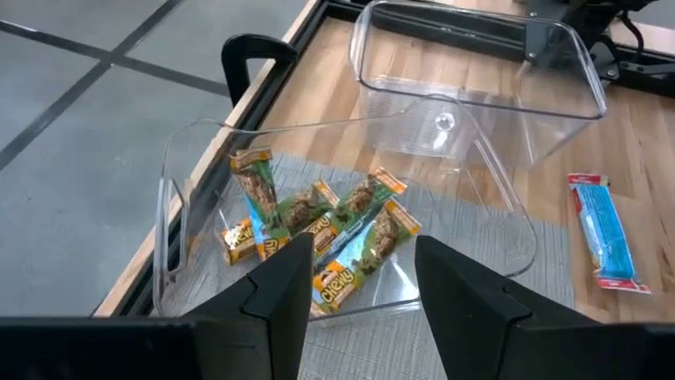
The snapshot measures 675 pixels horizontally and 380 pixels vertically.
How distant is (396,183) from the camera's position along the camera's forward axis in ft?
1.225

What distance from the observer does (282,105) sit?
17.97 inches

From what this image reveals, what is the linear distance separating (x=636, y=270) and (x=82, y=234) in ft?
5.255

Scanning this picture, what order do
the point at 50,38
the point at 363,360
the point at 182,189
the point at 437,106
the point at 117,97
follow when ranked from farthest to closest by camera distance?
1. the point at 50,38
2. the point at 117,97
3. the point at 182,189
4. the point at 437,106
5. the point at 363,360

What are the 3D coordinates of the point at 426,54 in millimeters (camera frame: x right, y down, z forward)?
(134, -214, 524)

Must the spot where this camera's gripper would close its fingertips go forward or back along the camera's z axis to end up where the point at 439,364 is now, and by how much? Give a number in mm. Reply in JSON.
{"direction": "forward", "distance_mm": 184}

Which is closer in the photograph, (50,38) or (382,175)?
(382,175)

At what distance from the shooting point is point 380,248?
12.89 inches

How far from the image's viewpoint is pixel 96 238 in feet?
4.231

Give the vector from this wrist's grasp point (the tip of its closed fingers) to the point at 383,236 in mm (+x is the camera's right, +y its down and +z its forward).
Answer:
(33, 24, 226)

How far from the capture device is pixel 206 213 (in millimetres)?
362

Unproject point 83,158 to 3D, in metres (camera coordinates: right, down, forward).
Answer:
(-1.124, -0.151, 1.482)

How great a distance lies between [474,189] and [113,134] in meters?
1.690

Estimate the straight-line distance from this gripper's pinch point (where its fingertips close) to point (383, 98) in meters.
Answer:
0.252

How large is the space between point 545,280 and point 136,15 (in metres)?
2.515

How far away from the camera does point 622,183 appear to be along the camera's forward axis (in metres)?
0.405

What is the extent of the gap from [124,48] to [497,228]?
2.201m

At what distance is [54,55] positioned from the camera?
6.014ft

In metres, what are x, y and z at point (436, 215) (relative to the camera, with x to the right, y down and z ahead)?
(0.105, 0.025, 0.374)

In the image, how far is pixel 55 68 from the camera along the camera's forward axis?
5.850ft

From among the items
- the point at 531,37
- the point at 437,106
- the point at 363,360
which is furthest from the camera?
the point at 531,37

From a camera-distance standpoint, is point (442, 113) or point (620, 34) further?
point (620, 34)

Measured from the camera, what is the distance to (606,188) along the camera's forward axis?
0.372m

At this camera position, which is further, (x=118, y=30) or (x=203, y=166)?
(x=118, y=30)

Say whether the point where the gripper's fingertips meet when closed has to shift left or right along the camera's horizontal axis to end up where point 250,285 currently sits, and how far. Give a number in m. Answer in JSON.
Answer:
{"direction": "left", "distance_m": 0.029}

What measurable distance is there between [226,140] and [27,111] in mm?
1855

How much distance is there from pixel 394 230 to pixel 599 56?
427 millimetres
